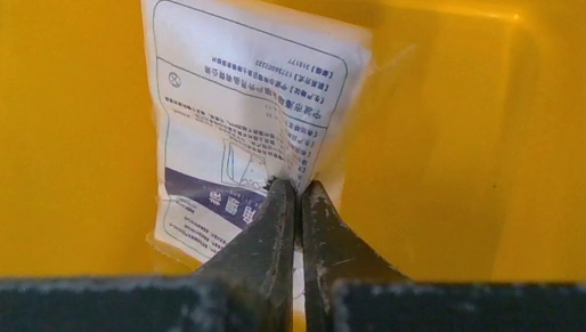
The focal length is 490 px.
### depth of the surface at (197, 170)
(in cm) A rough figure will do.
I'd say 16cm.

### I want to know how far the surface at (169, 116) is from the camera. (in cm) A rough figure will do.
It's 15cm away.

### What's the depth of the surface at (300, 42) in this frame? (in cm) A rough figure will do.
Roughly 12cm.

